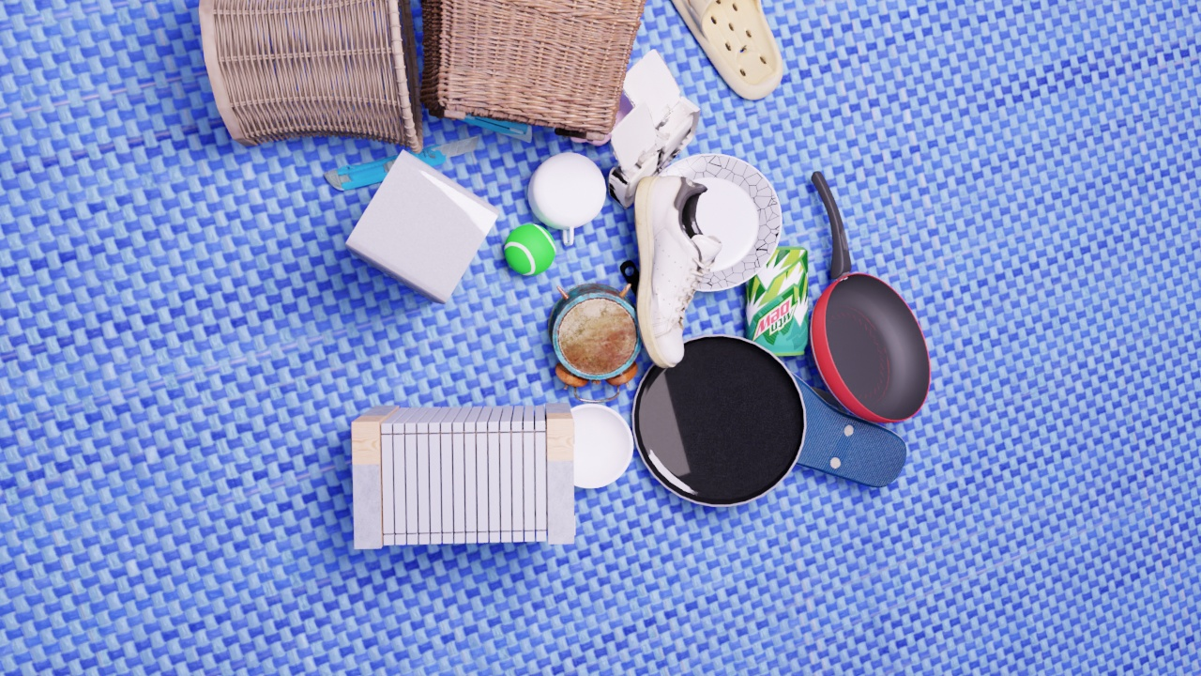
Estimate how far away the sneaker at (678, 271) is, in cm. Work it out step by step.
Opposite edges: (669, 175), (674, 366)
Physical size parallel to the image plane ≈ 23.8 cm
Size in pixels = √((674 - 669)² + (366 - 175)²) = 191 px
Focal length ≈ 860 px
Depth = focal length × physical size / size in pixels = 860 × 23.8 / 191 = 107.2 cm
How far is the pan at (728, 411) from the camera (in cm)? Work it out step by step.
Opposite edges: (632, 420), (804, 420)
Physical size parallel to the image plane ≈ 22.9 cm
Size in pixels = 804 - 632 = 172 px
Depth = focal length × physical size / size in pixels = 860 × 22.9 / 172 = 114.5 cm
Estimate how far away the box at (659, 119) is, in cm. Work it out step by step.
Opposite edges: (693, 103), (611, 192)
Physical size parallel to the image plane ≈ 15.1 cm
Size in pixels = √((693 - 611)² + (192 - 103)²) = 121 px
Depth = focal length × physical size / size in pixels = 860 × 15.1 / 121 = 107.3 cm
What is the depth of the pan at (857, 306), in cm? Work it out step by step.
Opposite edges: (812, 176), (924, 403)
Physical size parallel to the image plane ≈ 34.6 cm
Size in pixels = √((924 - 812)² + (403 - 176)²) = 253 px
Depth = focal length × physical size / size in pixels = 860 × 34.6 / 253 = 117.6 cm
